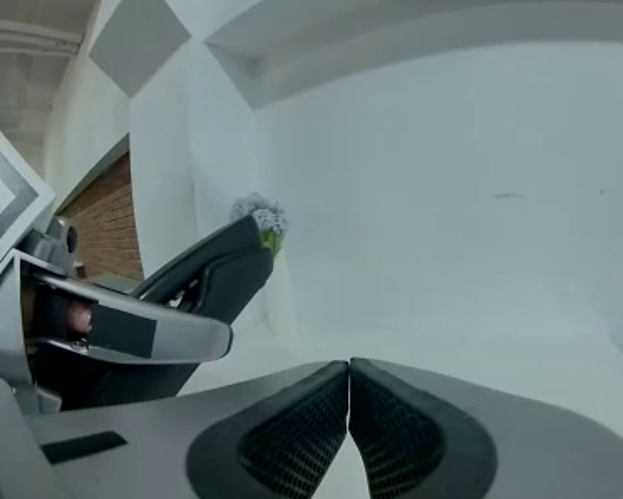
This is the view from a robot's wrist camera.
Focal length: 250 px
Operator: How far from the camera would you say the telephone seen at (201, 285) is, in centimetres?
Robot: I'd estimate 16.1 cm.
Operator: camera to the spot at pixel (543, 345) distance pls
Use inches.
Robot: Roughly 13.4 in.
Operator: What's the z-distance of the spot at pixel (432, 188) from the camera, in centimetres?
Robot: The depth is 44.0 cm.
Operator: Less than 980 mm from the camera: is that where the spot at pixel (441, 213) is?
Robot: yes
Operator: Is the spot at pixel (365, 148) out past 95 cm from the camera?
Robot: no
